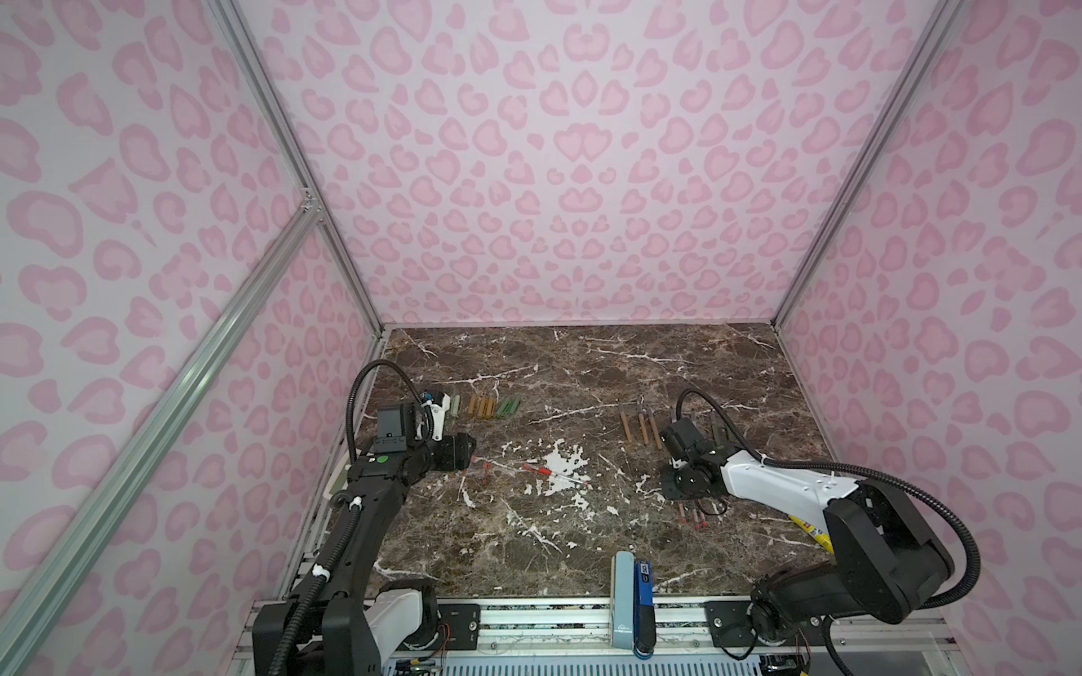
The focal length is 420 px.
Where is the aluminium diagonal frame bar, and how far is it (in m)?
(305, 213), 0.907 m
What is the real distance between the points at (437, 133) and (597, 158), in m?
0.339
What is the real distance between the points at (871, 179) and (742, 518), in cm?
77.2
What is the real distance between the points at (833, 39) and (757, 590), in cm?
95.7
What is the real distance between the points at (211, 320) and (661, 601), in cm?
92.0
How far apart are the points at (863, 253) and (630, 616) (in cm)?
91.1
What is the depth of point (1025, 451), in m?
0.628
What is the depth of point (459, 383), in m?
1.106
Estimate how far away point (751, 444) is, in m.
0.987
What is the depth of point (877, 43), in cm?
75.3
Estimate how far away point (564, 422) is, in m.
1.026
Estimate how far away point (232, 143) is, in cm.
73.7
